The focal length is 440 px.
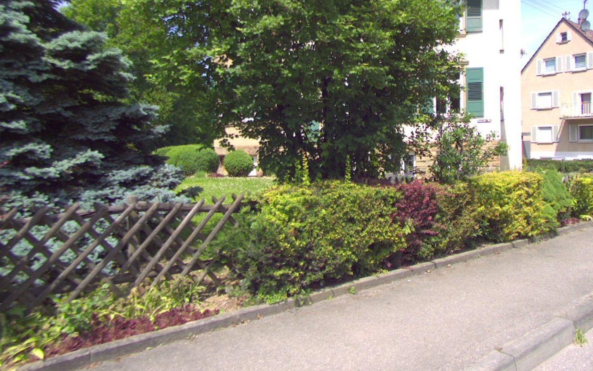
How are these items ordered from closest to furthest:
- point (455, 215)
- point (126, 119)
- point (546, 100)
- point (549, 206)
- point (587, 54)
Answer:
point (126, 119), point (455, 215), point (549, 206), point (587, 54), point (546, 100)

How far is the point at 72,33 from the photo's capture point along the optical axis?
15.3 ft

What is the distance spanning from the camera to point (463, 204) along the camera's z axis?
19.4ft

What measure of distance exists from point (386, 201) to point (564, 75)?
3696 cm

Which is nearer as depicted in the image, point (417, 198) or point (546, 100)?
point (417, 198)

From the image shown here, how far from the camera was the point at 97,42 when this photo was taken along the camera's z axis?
4449mm

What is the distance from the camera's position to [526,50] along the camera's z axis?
1974 centimetres

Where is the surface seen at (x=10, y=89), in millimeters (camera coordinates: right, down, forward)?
(-2715, -874, 4141)

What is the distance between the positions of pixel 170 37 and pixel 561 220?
7.10m

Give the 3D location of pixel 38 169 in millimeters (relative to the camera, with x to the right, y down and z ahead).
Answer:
(-2431, -151, 4161)

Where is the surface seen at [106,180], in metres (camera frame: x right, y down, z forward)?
(-2.07, -0.06, 4.81)

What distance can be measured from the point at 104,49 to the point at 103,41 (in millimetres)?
244

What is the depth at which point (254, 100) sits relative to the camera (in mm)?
4361

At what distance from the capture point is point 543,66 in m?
35.1

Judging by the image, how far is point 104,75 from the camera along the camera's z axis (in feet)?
16.5

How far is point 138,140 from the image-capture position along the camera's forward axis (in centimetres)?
530

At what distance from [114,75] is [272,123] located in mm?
2315

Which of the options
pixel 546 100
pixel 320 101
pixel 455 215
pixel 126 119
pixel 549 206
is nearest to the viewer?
pixel 320 101

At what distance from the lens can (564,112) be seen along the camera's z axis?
110 feet

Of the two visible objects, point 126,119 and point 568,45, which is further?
point 568,45

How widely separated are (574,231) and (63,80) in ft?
25.4

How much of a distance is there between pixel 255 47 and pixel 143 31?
1.32 metres

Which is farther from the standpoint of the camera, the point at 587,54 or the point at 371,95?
the point at 587,54
